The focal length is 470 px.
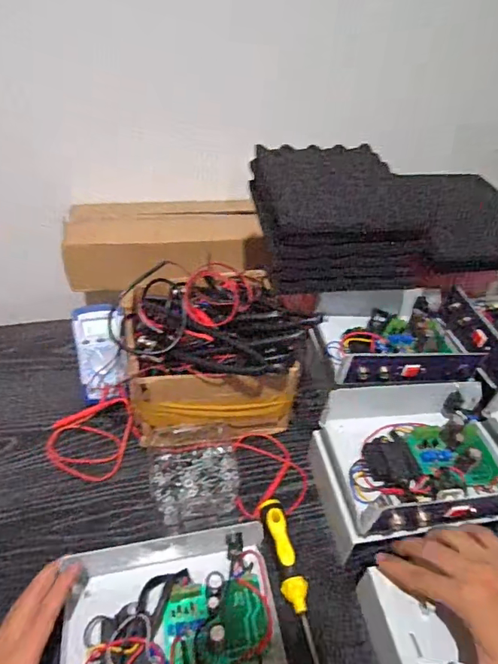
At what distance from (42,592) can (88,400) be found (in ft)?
0.863

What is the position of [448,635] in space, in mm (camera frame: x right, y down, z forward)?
(182, 276, 424)

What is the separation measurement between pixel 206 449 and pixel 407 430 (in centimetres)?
25.6

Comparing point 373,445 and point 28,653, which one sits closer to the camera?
point 28,653

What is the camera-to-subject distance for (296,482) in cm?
59.1

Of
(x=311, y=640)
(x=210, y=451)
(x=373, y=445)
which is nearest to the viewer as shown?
(x=311, y=640)

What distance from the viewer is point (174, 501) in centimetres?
55.7

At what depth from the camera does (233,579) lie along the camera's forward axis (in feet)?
1.589

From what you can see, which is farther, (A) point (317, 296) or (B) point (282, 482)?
(A) point (317, 296)

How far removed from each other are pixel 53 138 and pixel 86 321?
420 mm

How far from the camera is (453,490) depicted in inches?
18.47

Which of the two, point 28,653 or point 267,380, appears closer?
point 28,653

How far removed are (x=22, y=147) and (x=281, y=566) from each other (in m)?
0.817

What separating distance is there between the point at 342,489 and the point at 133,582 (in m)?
0.243

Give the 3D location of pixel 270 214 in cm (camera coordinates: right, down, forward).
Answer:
(3.3, -17.9, 70.8)

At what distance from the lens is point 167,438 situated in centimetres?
60.0

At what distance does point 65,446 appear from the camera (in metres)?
0.618

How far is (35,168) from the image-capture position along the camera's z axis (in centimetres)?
89.0

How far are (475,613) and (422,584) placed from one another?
49 millimetres

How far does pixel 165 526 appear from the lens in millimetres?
542

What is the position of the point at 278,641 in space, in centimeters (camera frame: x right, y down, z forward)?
(2.9, 29.7, 44.7)

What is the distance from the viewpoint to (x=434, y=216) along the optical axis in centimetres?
66.4

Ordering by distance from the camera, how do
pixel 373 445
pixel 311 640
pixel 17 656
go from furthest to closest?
pixel 373 445, pixel 311 640, pixel 17 656
